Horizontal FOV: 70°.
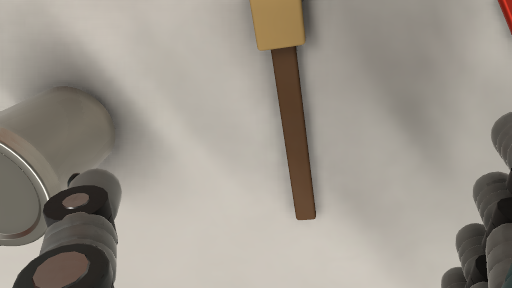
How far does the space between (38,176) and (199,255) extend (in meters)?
0.142

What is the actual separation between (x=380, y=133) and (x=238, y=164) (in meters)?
0.088

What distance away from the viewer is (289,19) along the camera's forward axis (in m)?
0.172

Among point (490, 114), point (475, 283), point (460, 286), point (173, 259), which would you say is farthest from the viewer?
point (173, 259)

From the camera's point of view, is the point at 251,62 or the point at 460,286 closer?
the point at 460,286

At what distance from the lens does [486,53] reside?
18.4 cm

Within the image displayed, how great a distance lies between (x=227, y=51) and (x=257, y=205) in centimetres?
10.3

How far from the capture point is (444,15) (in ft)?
0.586

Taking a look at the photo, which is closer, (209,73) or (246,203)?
(209,73)

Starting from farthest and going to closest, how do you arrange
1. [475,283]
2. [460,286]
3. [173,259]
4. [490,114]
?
[173,259]
[490,114]
[460,286]
[475,283]

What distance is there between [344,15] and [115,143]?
158 millimetres

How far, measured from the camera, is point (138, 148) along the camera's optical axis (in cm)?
23.4

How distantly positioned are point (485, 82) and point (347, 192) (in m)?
0.097

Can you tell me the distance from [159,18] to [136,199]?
125mm

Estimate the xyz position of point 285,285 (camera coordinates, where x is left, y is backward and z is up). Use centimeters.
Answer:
(-2.2, -27.3, -10.6)

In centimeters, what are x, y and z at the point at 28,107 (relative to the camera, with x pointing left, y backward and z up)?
(11.6, -18.5, 1.9)

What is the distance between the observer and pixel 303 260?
260 millimetres

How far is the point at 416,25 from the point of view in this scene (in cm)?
18.2

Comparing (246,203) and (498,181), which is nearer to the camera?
(498,181)

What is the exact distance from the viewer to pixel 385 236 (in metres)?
0.242

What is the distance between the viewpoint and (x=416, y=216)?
23.2 centimetres

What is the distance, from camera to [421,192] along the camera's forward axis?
0.224 meters

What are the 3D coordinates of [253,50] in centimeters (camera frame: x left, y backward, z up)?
(0.1, -19.7, 5.1)
